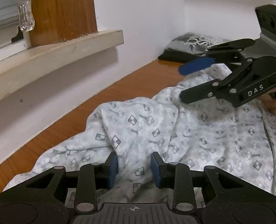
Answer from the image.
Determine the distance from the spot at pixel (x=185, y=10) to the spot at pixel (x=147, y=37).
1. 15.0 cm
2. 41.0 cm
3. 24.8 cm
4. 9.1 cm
2. 41.0 cm
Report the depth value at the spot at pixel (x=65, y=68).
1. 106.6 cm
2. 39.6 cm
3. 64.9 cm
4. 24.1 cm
4. 24.1 cm
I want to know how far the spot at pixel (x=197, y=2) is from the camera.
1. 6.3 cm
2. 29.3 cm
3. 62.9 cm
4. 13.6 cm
3. 62.9 cm
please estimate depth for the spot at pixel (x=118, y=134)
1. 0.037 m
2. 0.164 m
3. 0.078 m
2. 0.164 m
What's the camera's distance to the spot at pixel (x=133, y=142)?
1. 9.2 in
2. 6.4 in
2. 6.4 in
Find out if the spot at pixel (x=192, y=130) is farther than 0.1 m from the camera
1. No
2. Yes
2. Yes
